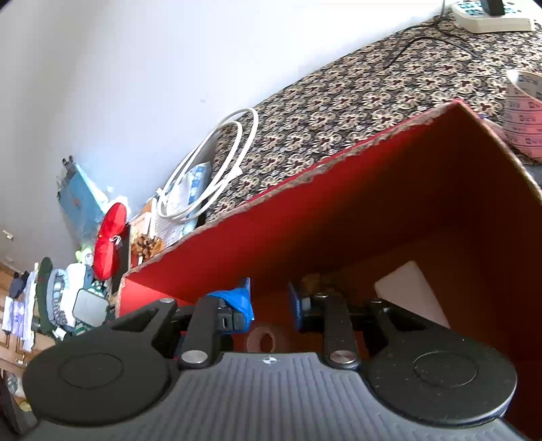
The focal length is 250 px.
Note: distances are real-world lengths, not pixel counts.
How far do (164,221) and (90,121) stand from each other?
1.131 feet

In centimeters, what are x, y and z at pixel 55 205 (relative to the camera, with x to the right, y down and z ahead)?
(-81.3, -5.9, 69.6)

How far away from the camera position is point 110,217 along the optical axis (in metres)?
0.541

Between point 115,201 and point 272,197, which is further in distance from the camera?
point 115,201

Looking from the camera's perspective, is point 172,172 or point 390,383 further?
point 172,172

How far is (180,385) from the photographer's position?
0.147ft

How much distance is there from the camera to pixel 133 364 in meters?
0.048

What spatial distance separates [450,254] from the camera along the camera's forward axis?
0.548 feet

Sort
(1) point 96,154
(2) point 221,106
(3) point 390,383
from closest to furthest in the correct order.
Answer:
(3) point 390,383 → (2) point 221,106 → (1) point 96,154

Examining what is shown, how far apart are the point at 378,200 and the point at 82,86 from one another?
2.126 feet

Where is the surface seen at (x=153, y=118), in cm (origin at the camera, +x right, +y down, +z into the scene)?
(-27.5, -24.2, 51.7)

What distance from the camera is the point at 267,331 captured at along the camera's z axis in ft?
0.740

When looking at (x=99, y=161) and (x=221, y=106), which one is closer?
(x=221, y=106)

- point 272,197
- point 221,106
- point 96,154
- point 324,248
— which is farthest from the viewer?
point 96,154

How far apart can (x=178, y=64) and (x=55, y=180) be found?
59.3 cm

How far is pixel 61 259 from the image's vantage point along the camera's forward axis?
1014 millimetres

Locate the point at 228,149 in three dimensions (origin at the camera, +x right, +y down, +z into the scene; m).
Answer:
(-0.082, -0.140, 0.472)

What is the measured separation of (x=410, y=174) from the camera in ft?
0.433

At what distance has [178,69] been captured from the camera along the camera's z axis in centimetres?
42.8

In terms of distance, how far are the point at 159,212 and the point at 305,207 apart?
0.434 metres

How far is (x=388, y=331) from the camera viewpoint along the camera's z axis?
0.064 metres

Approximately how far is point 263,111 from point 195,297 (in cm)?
37.2

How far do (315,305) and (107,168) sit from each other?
0.738 metres
